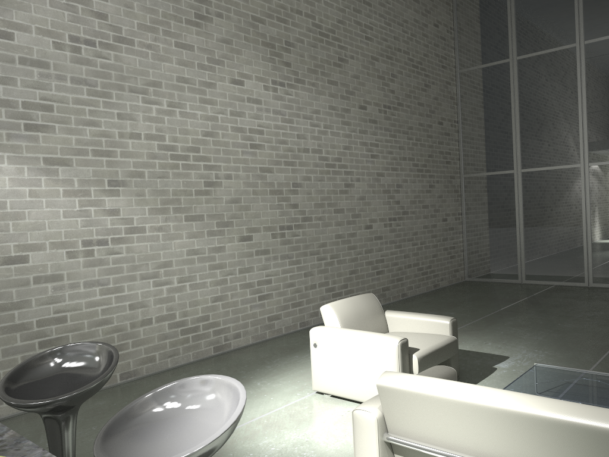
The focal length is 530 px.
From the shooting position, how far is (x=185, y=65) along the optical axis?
5.37m

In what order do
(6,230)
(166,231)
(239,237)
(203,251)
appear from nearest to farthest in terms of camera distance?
(6,230), (166,231), (203,251), (239,237)

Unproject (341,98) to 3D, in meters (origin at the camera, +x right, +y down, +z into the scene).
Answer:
(0.52, -1.81, 7.33)

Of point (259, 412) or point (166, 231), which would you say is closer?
point (259, 412)

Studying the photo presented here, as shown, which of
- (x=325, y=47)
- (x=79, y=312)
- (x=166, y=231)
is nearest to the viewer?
(x=79, y=312)

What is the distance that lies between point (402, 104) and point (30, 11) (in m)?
5.75

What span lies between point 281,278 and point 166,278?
1.61 m

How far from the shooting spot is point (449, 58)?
9.88 m

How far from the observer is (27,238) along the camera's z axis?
4193mm

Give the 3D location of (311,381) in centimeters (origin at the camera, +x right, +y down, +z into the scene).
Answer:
(6, 132, 457)

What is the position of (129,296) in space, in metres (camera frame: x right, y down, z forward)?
(-1.61, 0.63, 4.85)

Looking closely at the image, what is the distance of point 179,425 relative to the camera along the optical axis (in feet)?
5.40

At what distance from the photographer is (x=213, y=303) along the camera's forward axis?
5.58 m

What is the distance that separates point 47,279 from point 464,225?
775cm

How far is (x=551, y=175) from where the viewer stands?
9011 mm

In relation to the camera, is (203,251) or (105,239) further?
(203,251)

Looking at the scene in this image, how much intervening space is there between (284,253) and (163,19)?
2.89m

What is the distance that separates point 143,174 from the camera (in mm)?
4986

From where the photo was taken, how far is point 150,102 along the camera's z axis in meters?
5.05

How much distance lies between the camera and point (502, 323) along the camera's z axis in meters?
6.39

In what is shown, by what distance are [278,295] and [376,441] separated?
157 inches

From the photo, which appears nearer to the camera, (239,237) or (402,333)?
(402,333)

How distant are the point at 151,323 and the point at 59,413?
3.01m
